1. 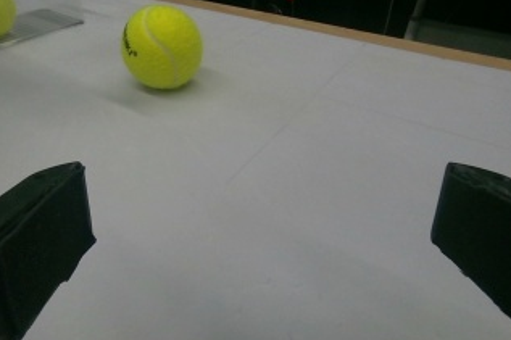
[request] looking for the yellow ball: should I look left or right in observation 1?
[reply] Left
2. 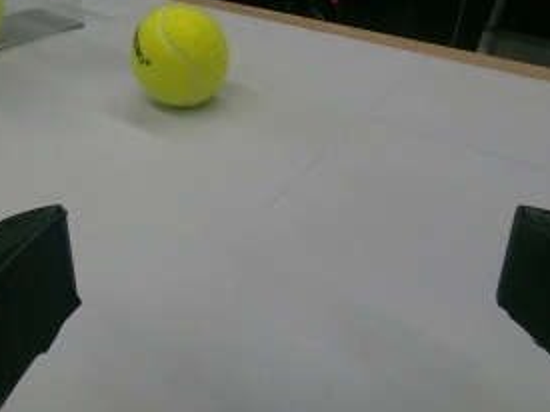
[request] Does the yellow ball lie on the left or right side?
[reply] Left
